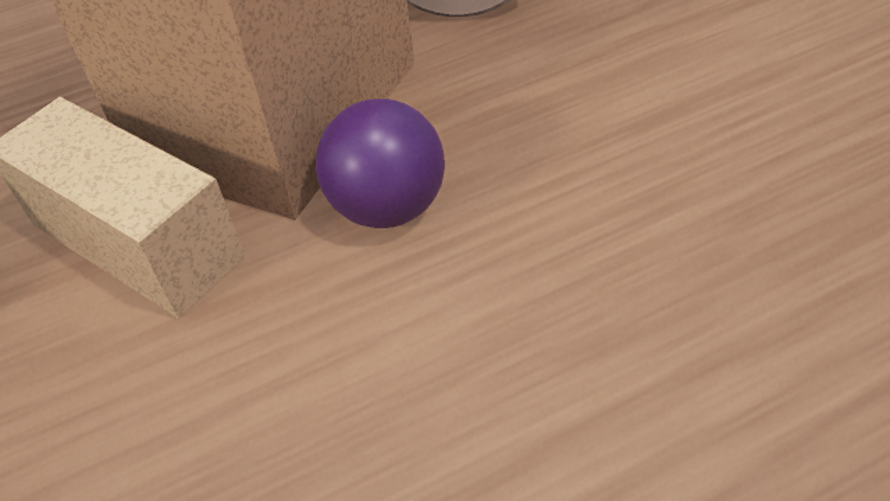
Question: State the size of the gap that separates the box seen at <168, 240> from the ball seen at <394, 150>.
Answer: 3.0 centimetres.

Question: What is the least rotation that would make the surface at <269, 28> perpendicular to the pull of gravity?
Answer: 90 deg.

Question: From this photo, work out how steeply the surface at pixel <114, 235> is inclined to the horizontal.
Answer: 89 deg.

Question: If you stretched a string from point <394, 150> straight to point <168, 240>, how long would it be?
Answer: 7.3 centimetres.

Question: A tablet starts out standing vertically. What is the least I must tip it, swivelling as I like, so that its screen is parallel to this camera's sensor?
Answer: 49 deg.

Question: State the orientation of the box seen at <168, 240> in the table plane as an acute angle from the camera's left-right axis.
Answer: 36 deg.

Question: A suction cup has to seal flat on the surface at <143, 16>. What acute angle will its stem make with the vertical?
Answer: 90 deg.

